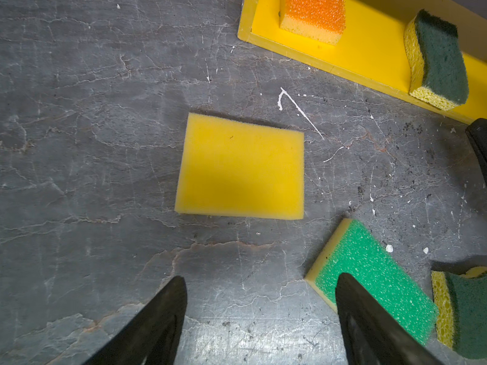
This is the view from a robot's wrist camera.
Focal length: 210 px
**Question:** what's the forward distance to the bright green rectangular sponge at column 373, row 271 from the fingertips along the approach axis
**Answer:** 6.5 centimeters.

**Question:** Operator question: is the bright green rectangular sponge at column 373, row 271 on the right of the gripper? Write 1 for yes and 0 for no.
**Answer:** 1

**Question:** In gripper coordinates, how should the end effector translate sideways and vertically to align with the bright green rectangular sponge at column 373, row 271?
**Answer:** 10.1 centimeters right; 6.8 centimeters down.

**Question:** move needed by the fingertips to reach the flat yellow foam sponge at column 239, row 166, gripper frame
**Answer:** 1.6 centimeters left; 2.0 centimeters up; 8.3 centimeters forward.

